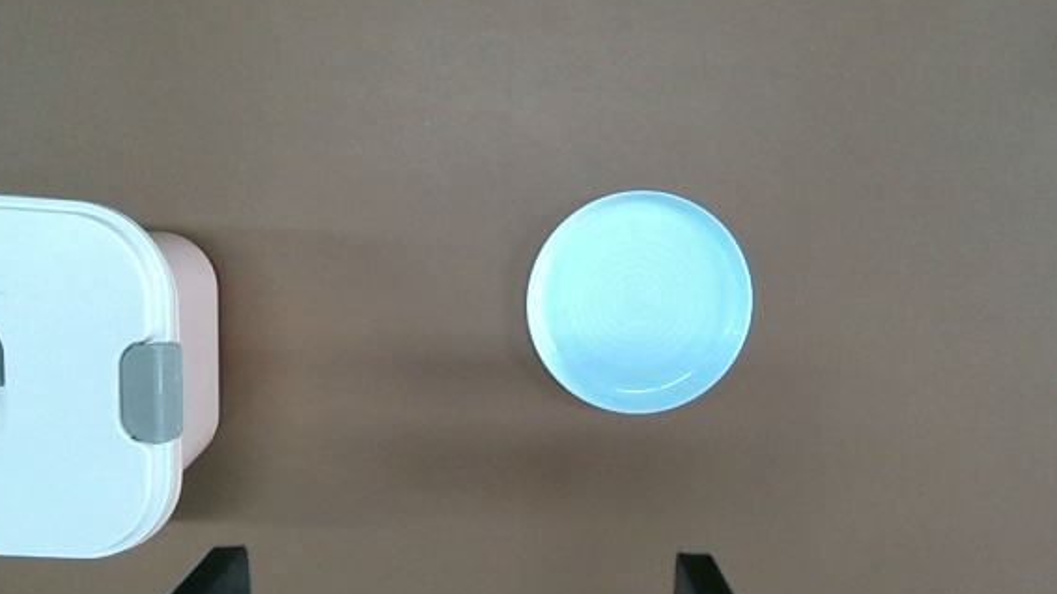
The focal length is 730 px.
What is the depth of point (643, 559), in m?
0.643
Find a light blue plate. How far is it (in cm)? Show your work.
Position in the image: (637, 284)
Endpoints: (559, 382), (719, 222)
Apparent size = sqrt((719 - 559)**2 + (382 - 222)**2) = 226 px
Physical size ~ 18.5 cm
Depth = focal length * physical size / apparent size = 730 * 18.5 / 226 = 59.8 cm
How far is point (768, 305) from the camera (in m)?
0.611
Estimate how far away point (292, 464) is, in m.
0.633
